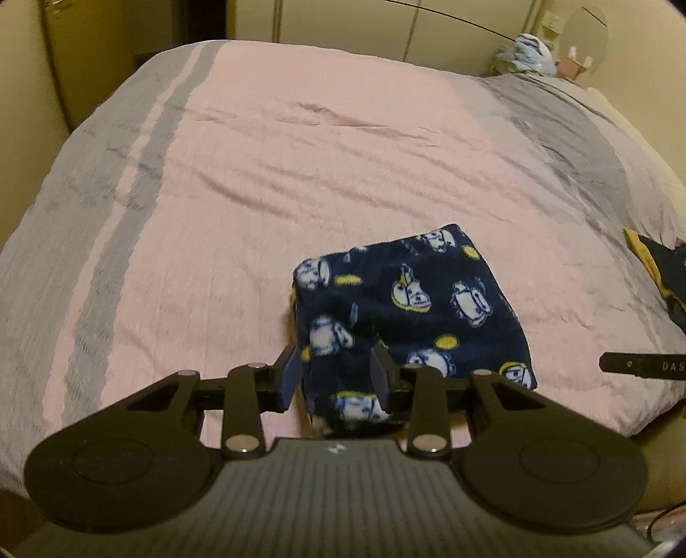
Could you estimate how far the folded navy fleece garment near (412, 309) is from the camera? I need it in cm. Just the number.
36.4

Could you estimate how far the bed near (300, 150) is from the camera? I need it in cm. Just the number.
64.7

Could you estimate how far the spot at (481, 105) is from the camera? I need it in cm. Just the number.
96.9

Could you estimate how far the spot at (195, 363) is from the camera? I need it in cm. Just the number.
36.7

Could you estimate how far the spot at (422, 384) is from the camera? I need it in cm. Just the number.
8.8

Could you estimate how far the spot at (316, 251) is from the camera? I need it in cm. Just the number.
50.6

